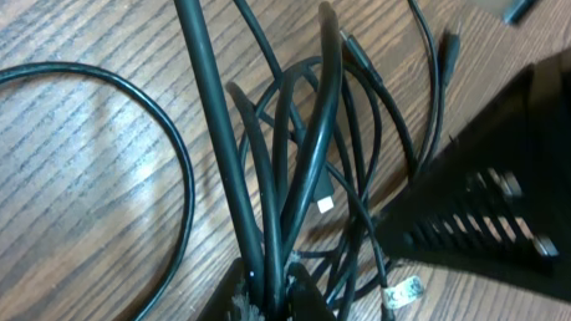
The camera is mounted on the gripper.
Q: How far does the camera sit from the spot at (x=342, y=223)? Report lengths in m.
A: 0.234 m.
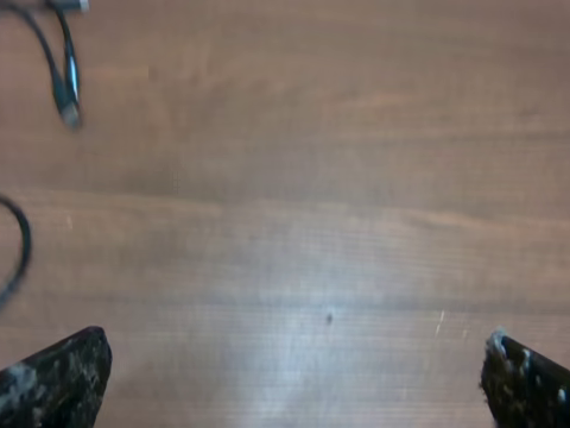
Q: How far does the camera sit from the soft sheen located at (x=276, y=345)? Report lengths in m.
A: 0.254 m.
